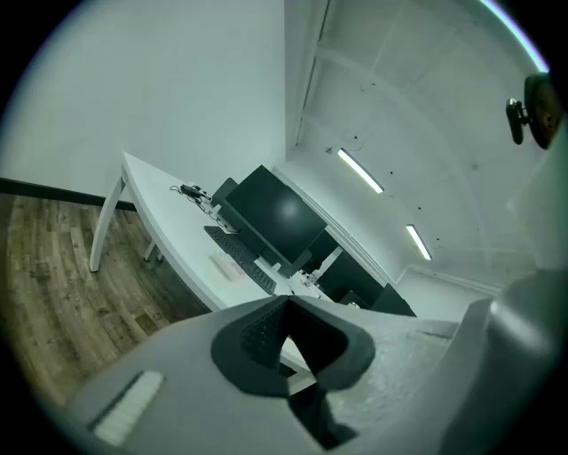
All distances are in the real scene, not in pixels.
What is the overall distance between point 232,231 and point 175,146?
1073 millimetres

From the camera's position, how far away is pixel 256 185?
0.726 m

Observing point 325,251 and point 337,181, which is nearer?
point 325,251

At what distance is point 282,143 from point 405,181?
2.632 metres

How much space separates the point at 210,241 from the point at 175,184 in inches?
17.60

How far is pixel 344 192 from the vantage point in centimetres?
313.7

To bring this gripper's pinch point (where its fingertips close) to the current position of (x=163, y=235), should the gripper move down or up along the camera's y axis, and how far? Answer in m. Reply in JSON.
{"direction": "up", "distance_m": 0.033}

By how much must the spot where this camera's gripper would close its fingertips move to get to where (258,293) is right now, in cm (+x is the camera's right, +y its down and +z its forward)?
(-10.2, 18.5, 34.0)

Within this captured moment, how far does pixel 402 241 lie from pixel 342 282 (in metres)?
3.170

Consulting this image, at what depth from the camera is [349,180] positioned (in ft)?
10.375

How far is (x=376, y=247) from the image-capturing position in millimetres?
2905

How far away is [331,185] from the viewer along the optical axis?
3.178 m

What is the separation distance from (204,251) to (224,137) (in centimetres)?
157.9

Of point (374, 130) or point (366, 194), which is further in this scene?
point (366, 194)

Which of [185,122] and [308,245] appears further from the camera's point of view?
[185,122]

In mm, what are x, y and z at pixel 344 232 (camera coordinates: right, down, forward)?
(1403, 110, 2975)

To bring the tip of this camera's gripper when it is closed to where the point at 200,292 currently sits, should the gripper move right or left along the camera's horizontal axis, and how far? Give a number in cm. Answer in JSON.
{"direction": "left", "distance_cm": 22.1}

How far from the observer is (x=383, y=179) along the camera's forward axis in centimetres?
238.9

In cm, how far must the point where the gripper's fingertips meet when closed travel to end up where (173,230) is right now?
41.8

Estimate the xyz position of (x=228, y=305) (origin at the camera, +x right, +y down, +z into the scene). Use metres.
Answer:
(-0.141, 0.194, 0.294)

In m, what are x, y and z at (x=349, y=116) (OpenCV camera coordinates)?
(1.202, -2.070, 1.934)

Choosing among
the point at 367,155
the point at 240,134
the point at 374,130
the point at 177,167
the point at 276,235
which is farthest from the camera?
the point at 367,155

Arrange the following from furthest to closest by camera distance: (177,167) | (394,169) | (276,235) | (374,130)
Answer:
(394,169), (374,130), (177,167), (276,235)

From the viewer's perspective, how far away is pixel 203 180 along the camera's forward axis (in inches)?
62.32

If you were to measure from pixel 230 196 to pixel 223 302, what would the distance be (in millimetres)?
573

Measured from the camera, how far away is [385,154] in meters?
1.973

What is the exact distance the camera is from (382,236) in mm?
2917
